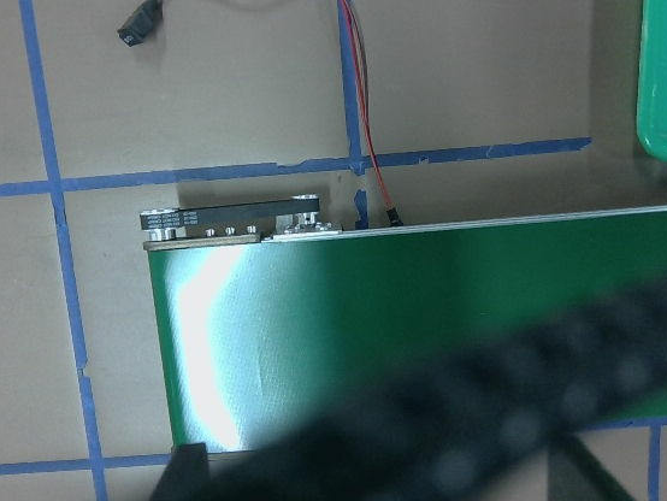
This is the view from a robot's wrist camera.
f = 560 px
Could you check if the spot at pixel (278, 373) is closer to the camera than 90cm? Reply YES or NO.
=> YES.
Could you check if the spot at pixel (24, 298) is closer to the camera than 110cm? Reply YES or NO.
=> YES.
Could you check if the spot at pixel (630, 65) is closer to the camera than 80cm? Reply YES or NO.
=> YES.
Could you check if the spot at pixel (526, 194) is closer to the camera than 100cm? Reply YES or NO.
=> YES.
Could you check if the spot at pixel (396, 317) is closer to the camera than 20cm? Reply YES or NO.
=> NO.
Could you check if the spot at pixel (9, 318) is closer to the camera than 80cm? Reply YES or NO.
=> YES.
